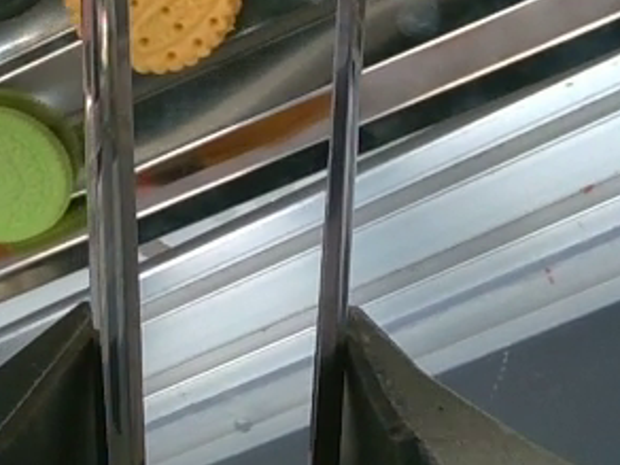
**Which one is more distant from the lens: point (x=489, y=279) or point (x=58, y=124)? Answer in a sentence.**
It's point (x=489, y=279).

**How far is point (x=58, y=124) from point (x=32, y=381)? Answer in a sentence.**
It's about 15.9 cm.

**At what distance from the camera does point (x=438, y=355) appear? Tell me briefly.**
30.3 cm from the camera.

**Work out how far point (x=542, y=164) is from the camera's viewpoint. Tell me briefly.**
Roughly 26.8 cm from the viewpoint.

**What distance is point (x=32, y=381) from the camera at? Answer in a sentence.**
Its depth is about 10.3 cm.

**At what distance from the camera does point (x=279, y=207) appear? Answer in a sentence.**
The camera is 26.9 cm from point (x=279, y=207).

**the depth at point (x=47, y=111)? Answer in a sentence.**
Its depth is about 24.5 cm.

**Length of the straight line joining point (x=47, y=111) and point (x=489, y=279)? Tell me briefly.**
Roughly 15.6 cm.

